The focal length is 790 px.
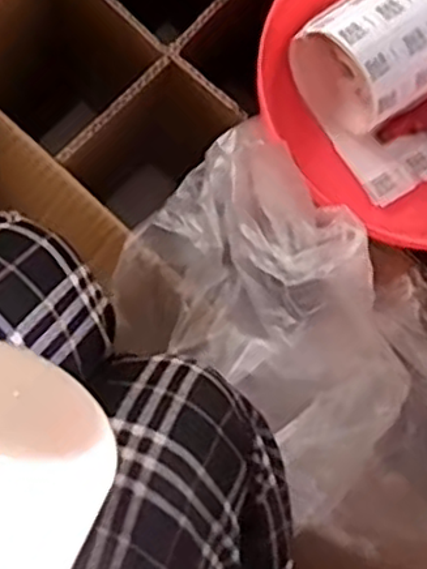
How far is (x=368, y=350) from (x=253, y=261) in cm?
9.1

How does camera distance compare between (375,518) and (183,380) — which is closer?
(183,380)

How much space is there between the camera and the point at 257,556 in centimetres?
36.2

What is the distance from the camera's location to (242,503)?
1.140ft

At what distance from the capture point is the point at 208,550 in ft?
1.105

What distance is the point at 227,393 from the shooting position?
35.6 cm

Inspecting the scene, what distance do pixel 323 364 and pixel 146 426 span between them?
8.25 inches

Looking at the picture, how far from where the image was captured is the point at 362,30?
49.5 centimetres

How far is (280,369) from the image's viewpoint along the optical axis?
1.684 ft

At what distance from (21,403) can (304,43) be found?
0.370m

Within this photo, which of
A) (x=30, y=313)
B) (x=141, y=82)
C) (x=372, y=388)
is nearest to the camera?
(x=30, y=313)

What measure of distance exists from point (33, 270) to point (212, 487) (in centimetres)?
11.7

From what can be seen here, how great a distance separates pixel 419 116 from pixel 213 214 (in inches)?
6.83

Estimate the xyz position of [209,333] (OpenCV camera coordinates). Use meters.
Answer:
(-0.003, 0.031, 0.516)

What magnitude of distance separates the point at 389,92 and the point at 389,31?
0.126ft

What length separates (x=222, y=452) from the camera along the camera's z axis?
33.6cm

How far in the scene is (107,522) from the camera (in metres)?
0.319

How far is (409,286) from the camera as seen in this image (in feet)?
1.767

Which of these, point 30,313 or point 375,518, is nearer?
point 30,313

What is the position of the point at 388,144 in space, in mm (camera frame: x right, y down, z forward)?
(124, -100, 562)

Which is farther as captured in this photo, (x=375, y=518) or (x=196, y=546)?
(x=375, y=518)

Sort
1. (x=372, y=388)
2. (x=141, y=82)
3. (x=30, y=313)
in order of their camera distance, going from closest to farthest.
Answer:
(x=30, y=313) → (x=372, y=388) → (x=141, y=82)

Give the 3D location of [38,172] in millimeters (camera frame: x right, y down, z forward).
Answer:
(-122, -78, 537)
